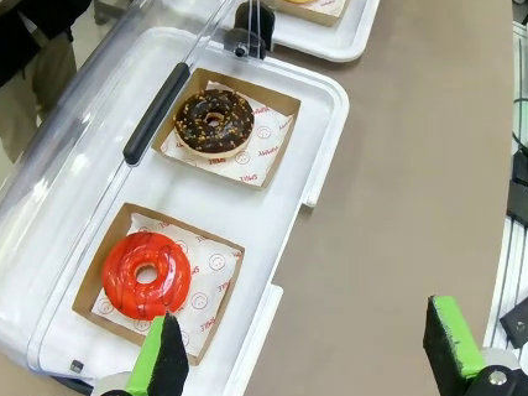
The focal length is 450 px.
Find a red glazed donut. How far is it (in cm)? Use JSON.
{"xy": [142, 250], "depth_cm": 44.0}
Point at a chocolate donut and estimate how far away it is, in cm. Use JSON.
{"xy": [213, 121], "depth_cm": 51.9}
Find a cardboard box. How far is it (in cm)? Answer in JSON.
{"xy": [118, 232], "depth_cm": 46.1}
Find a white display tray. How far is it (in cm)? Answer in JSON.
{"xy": [255, 219], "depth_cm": 50.7}
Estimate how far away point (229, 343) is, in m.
0.44
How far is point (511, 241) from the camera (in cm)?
66.9
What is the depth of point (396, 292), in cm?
51.0
